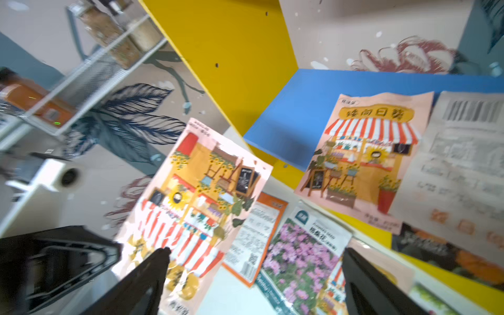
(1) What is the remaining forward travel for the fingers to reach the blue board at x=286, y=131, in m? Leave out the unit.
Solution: 0.234
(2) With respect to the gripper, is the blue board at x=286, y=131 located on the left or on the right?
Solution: right
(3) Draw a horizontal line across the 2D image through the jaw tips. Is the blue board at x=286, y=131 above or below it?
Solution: above
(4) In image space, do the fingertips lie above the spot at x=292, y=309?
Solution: yes
